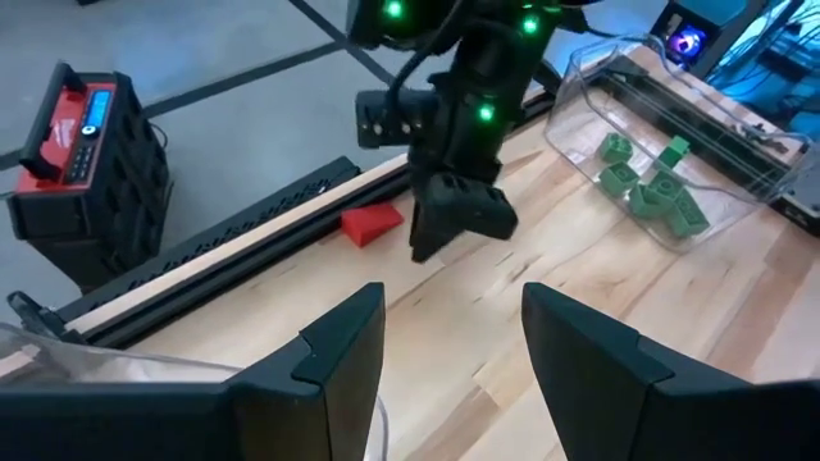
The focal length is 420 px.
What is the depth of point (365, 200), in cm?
41.8
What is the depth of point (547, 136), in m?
0.55
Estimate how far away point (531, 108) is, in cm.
55.9
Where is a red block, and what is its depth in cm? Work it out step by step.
Location: (368, 222)
Edges: (363, 207), (380, 236)
Size in the image = √((380 − 363)² + (236 − 207)²) = 34 px
Physical size ≈ 3.3 cm
Depth = focal length × physical size ÷ size in the image = 420 × 3.3 ÷ 34 = 40.8 cm
